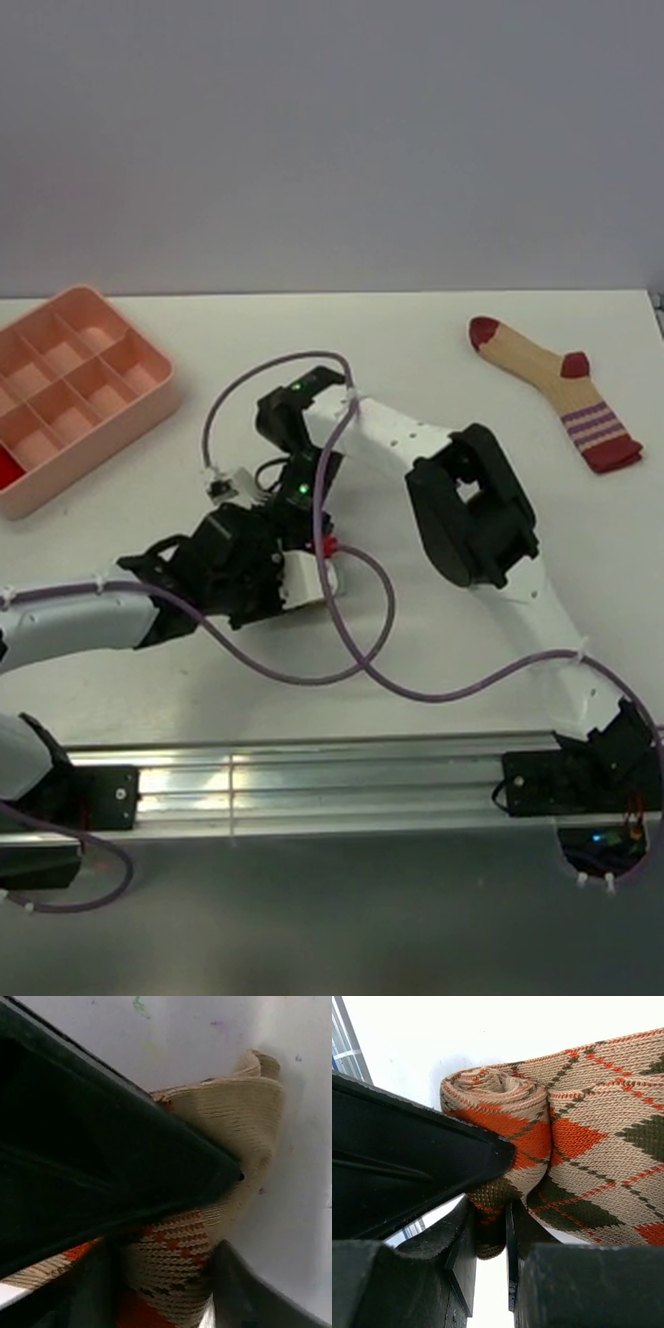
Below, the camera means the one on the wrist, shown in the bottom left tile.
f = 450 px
- How far is the roll at (163, 1306) located from pixel (219, 1144)?
1) 1.4 inches
2) 2.0 inches
3) 3.0 inches
4) 0.9 inches
- 2
- How far does the camera sit from the roll at (163, 1306)?
1) 9.9 inches
2) 5.2 inches
- 2
- How far from pixel (169, 1311) is pixel (119, 1165)?
1) 0.5 inches
2) 2.0 inches
3) 1.0 inches
- 2
